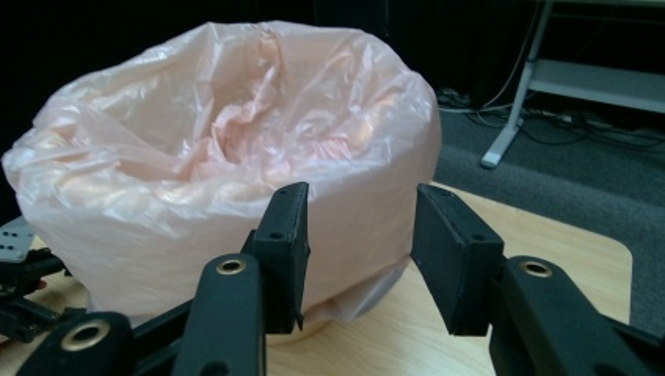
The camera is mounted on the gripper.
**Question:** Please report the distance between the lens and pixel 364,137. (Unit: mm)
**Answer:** 203 millimeters.

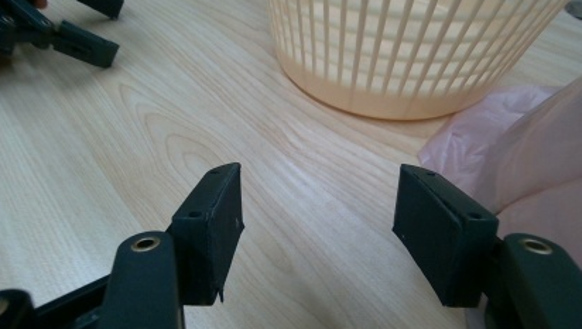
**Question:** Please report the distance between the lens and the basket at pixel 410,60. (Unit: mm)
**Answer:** 165 millimeters.

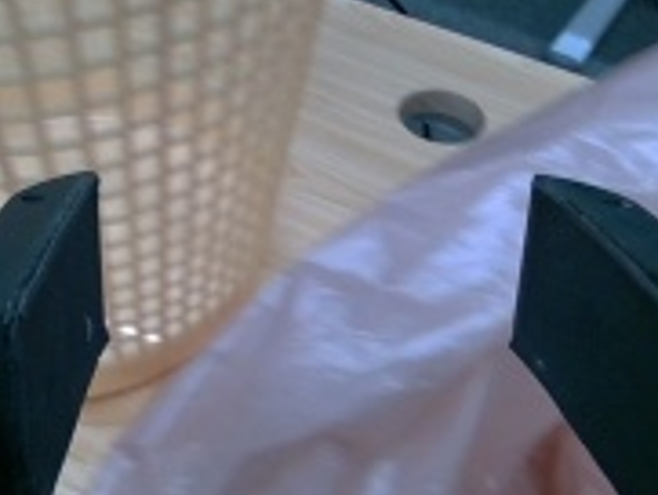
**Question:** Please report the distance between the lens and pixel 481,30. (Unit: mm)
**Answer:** 1657 millimeters.

